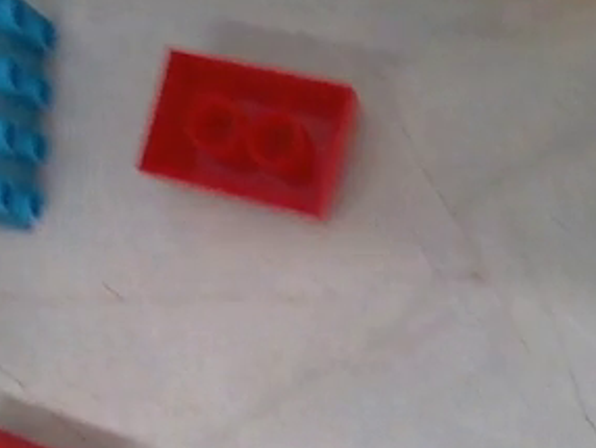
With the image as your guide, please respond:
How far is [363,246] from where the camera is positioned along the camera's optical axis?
0.713 ft

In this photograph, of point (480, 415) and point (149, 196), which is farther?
point (149, 196)

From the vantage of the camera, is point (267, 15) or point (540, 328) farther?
point (267, 15)

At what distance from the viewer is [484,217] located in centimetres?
21.3

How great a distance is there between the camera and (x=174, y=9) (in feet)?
0.771

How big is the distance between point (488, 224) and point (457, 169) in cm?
1.6

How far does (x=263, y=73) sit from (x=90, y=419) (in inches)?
4.19

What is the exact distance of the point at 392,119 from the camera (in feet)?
0.723

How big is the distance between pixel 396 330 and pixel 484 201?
0.128 feet

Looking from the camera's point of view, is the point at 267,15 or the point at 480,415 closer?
the point at 480,415

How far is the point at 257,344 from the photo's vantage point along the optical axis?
219 millimetres

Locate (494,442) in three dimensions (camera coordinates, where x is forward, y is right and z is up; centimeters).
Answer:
(20.6, 4.9, -5.5)

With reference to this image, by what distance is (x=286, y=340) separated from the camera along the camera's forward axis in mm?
218

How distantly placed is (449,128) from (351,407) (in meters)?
0.076

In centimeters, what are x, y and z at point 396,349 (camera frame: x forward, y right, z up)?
(21.3, 2.5, -3.2)

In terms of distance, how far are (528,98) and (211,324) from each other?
3.90 inches

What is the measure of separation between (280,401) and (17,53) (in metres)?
0.119

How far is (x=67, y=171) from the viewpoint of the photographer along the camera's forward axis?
235 millimetres

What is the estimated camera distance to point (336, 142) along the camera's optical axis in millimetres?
198

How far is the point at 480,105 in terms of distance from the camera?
21.7 centimetres

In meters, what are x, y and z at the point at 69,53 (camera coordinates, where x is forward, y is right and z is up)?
(0.239, -0.066, 0.049)
